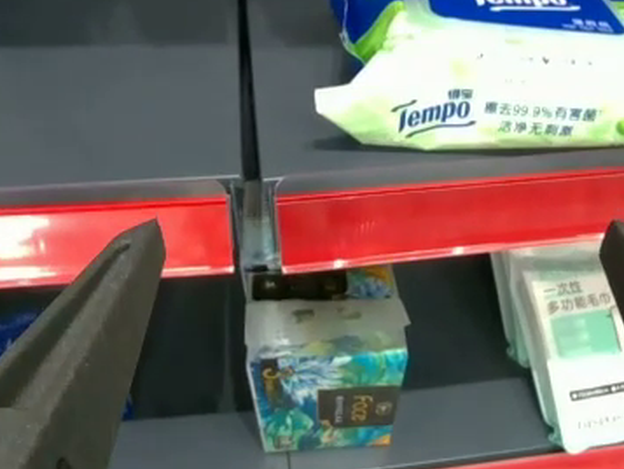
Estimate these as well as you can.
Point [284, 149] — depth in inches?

about 11.9 inches

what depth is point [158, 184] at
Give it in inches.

about 11.0 inches

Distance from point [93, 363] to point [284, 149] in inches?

about 8.8 inches

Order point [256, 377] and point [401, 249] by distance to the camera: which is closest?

point [401, 249]

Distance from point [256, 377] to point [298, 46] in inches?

about 10.3 inches

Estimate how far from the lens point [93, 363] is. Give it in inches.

about 3.5 inches

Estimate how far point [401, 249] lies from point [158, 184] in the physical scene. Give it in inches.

about 4.8 inches

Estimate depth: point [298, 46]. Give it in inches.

about 14.9 inches

